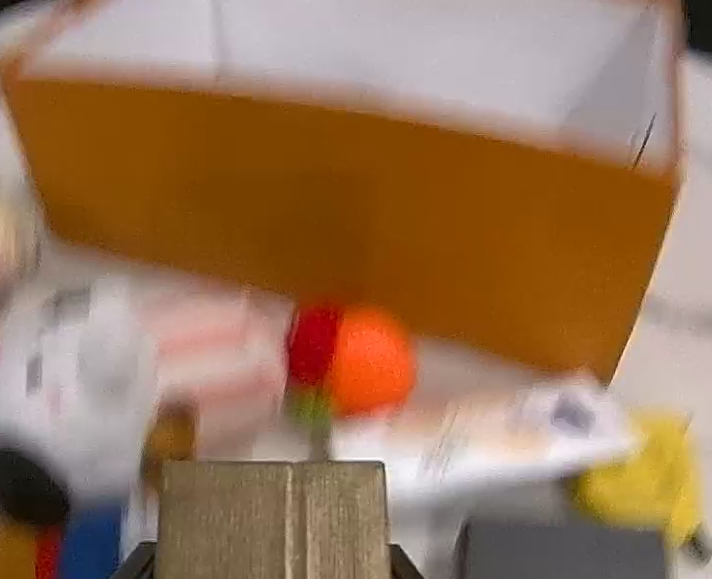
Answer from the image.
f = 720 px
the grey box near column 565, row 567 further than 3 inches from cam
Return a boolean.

true

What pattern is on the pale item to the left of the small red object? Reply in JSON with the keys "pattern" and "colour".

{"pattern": "stripes", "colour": "pink"}

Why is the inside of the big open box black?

It isn't black; it's white.

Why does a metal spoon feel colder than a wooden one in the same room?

Metal conducts heat away from your hand faster than wood does.

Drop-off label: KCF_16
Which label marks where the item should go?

The item should go to the place labelled KCF_16.

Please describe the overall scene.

A large open box stands at the back, with a jumble of colourful items in front of it. A brown-gold block-shaped object is in the foreground at the bottom edge, between dark parts that look like gripper fingers. Much of the picture is blurry.

